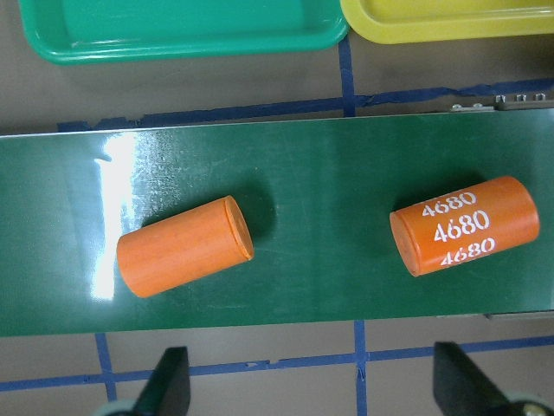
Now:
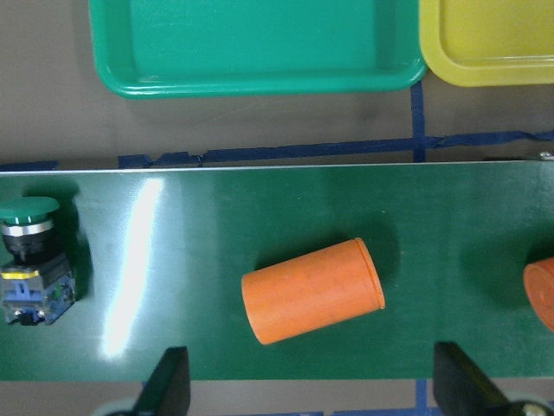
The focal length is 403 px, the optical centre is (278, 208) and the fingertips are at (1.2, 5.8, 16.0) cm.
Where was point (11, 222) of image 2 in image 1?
out of view
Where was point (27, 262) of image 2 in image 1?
out of view
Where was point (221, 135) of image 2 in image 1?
[156, 99]
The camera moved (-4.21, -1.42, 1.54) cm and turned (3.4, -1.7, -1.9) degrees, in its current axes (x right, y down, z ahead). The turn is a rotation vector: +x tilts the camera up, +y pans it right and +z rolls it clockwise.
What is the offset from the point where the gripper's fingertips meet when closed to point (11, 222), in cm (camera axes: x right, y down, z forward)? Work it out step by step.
In image 1: out of view, so can't triangulate
Estimated depth ~ 24.7 cm
Right of the camera = (x - centre x) * depth / focal length = (11 - 278) * 24.7 / 403 = -16.4 cm
Down from the camera = (y - centre y) * depth / focal length = (222 - 208) * 24.7 / 403 = 0.9 cm
From the fingertips = (right, down, depth) - fingertips = (-16.4, 0.9, 24.7) - (1.2, 5.8, 16.0) = (-17.6, -4.9, 8.7) cm
Is that point where the fingertips would close? no
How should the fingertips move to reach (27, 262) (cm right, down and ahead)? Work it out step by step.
In image 1: out of view, so can't triangulate
Estimated depth ~ 24.7 cm
Right of the camera = (x - centre x) * depth / focal length = (27 - 278) * 24.7 / 403 = -15.4 cm
Down from the camera = (y - centre y) * depth / focal length = (262 - 208) * 24.7 / 403 = 3.3 cm
From the fingertips = (right, down, depth) - fingertips = (-15.4, 3.3, 24.7) - (1.2, 5.8, 16.0) = (-16.6, -2.5, 8.7) cm
Is that point where the fingertips would close? no
